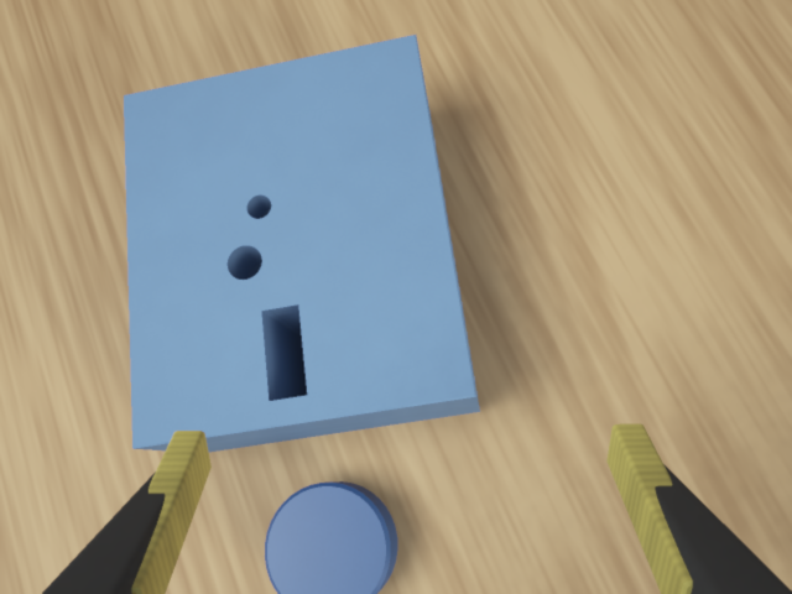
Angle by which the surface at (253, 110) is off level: 0 deg
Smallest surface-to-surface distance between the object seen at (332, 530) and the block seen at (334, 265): 1.8 cm
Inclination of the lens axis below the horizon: 73 deg
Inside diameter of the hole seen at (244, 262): 1.2 cm
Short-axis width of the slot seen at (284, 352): 1.3 cm
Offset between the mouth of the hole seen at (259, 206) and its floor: 1.3 cm
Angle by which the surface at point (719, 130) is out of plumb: 90 deg
